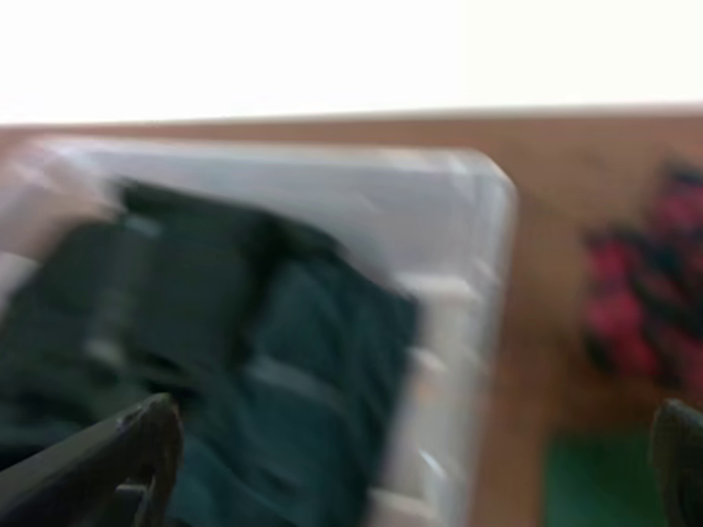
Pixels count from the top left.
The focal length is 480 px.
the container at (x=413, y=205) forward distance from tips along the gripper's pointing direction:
25.1 centimetres
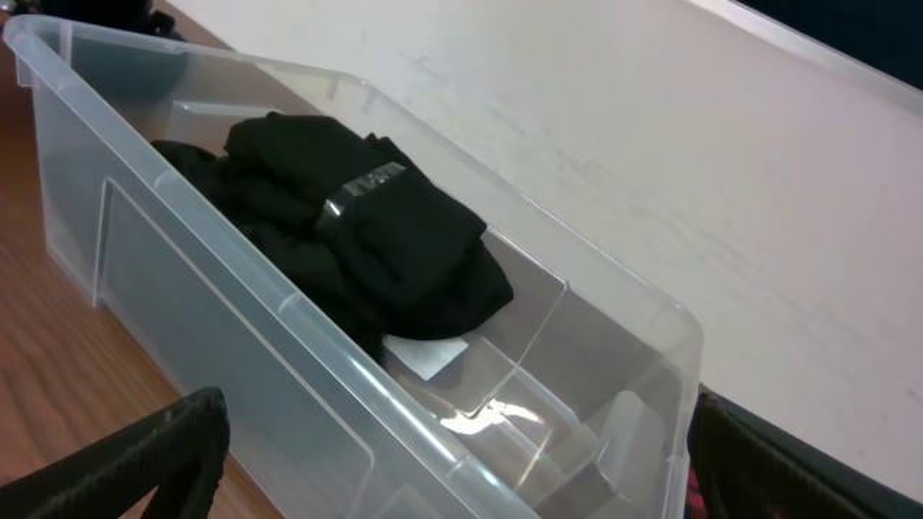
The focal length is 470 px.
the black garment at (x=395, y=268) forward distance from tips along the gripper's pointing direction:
20.4 centimetres
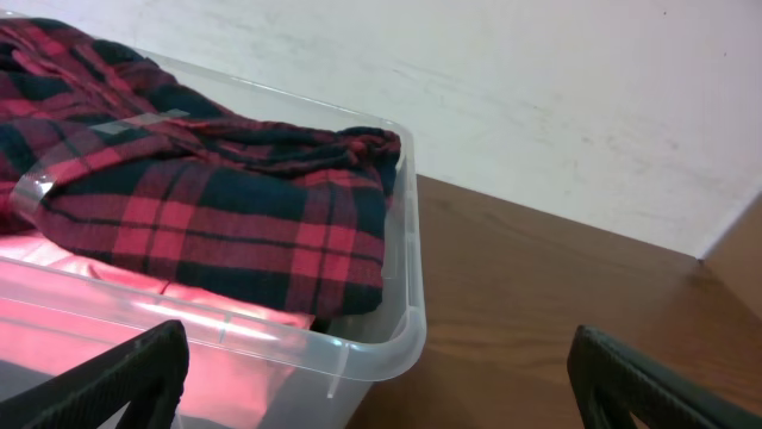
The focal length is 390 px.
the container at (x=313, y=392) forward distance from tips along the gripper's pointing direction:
5.5 centimetres
